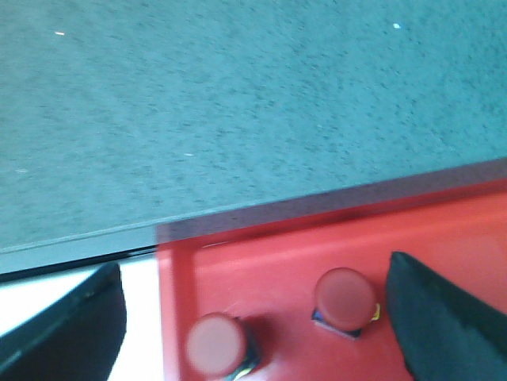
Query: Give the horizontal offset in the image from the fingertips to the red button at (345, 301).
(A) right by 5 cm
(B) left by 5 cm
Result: (A)
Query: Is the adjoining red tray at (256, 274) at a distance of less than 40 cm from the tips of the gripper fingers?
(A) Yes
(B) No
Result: (A)
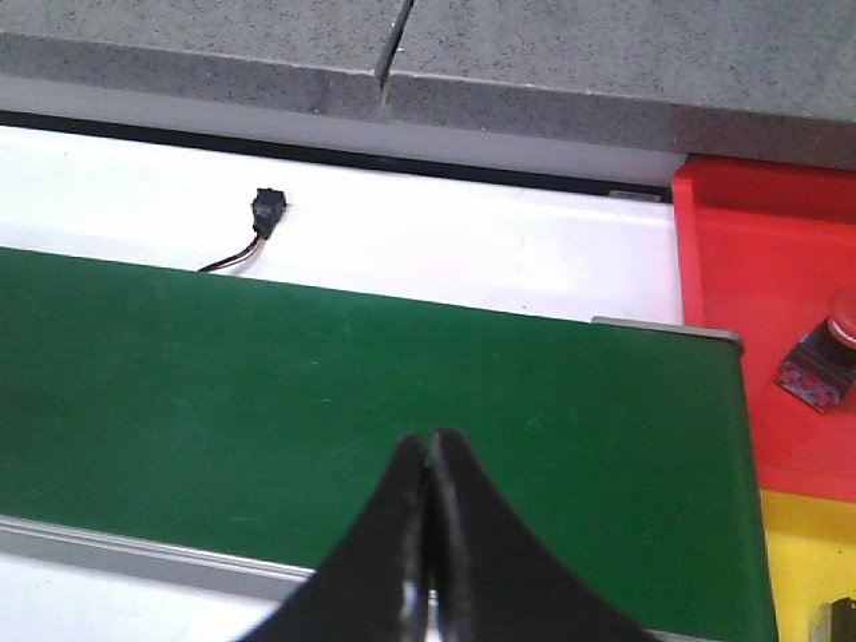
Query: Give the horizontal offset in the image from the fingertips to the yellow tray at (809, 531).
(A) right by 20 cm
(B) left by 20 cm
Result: (A)
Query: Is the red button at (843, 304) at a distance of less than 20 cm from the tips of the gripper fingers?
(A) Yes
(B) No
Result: (B)
